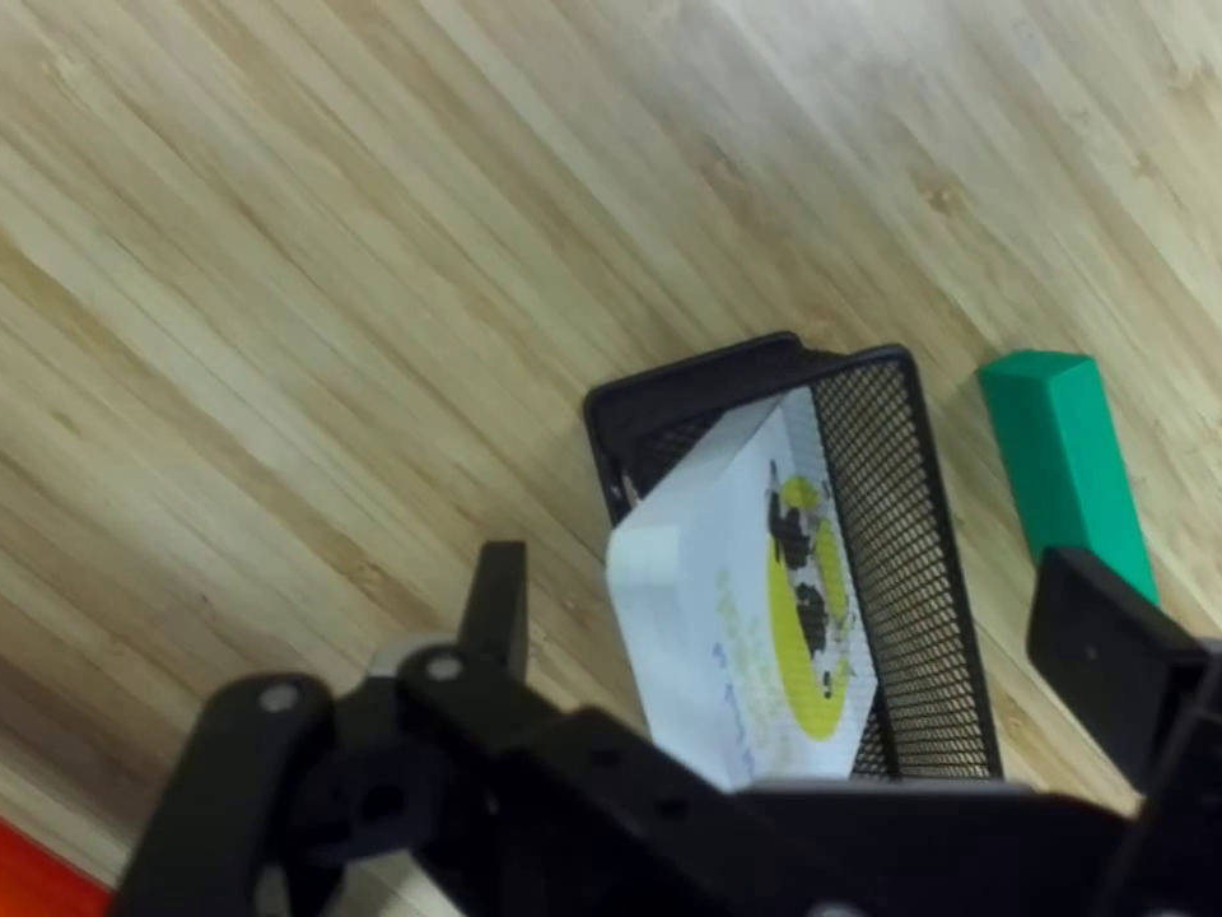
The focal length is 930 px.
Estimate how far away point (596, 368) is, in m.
0.229
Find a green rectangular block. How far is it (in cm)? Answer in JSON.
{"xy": [1045, 386], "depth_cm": 22.6}
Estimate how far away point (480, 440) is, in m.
0.226
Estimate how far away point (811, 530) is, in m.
0.219
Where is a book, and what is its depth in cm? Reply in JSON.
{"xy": [728, 568], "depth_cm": 16.8}
